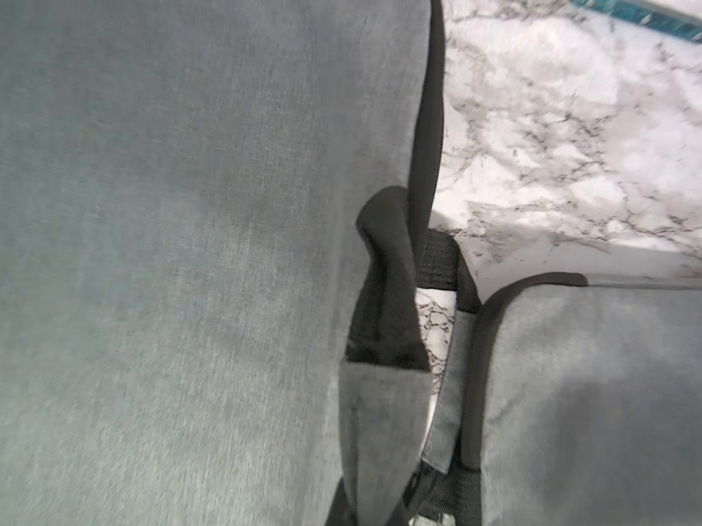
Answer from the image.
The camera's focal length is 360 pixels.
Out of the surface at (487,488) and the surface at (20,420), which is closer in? The closer one is the surface at (20,420).
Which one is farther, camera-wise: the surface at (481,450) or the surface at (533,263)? Farther: the surface at (533,263)
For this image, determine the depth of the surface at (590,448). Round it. Roughly 22 centimeters from the viewpoint.
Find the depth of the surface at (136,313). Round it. It's 16 centimeters away.
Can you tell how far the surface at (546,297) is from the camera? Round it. About 21 centimeters.
